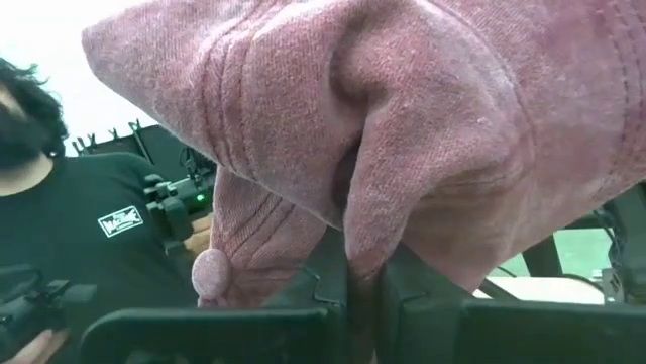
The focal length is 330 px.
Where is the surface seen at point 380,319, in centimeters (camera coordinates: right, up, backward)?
(1.4, -3.2, -7.7)

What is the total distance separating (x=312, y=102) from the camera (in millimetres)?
88

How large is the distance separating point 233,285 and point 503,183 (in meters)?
0.099

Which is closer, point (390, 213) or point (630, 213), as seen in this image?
point (390, 213)

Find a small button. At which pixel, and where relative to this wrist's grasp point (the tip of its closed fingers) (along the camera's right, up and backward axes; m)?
[210, 272], offset (-0.052, -0.015, -0.014)

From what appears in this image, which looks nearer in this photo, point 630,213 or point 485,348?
point 485,348

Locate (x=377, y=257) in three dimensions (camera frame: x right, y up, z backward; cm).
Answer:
(1.4, -1.8, -8.0)

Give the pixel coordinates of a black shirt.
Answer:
(91, 233)

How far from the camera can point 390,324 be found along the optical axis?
0.070 meters

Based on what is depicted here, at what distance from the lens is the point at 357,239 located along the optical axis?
0.276 ft

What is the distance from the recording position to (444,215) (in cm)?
9.8

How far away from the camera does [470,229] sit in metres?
0.102

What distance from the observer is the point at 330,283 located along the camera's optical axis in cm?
6.6

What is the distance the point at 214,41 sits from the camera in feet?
0.310

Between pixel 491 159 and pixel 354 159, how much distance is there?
37 mm

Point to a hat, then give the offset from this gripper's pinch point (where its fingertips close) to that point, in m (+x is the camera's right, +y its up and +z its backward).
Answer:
(405, 131), offset (0.012, 0.032, 0.025)

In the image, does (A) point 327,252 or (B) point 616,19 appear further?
(B) point 616,19

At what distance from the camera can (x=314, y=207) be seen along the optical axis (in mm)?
102

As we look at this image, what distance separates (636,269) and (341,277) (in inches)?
23.43
